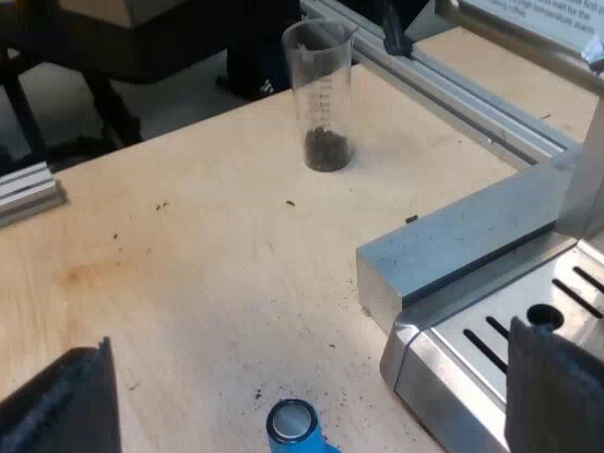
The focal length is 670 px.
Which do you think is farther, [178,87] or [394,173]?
[178,87]

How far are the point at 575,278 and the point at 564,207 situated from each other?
0.047 m

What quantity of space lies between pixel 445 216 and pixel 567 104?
0.246 metres

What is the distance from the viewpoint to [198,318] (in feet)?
1.485

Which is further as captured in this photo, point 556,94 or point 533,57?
point 556,94

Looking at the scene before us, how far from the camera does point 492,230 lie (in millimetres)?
414

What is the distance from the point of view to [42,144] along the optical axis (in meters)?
1.826

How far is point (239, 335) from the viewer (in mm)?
437

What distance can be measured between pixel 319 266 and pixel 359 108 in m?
0.212

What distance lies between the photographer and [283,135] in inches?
24.00

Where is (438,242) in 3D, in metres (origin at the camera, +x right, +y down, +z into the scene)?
(0.084, 0.010, 0.412)

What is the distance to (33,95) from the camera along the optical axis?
2.240 m

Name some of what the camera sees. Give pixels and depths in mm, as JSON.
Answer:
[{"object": "aluminium rail", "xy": [460, 95], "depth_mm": 582}, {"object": "espresso machine", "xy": [514, 290], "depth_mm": 369}]

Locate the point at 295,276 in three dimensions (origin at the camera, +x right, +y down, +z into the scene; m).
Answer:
(-0.005, 0.036, 0.473)

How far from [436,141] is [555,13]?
0.376 m

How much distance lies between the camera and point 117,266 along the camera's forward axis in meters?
0.500

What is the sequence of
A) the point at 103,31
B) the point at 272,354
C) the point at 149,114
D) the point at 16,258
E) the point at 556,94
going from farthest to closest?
1. the point at 149,114
2. the point at 103,31
3. the point at 556,94
4. the point at 16,258
5. the point at 272,354

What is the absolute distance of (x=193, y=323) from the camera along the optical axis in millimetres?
449
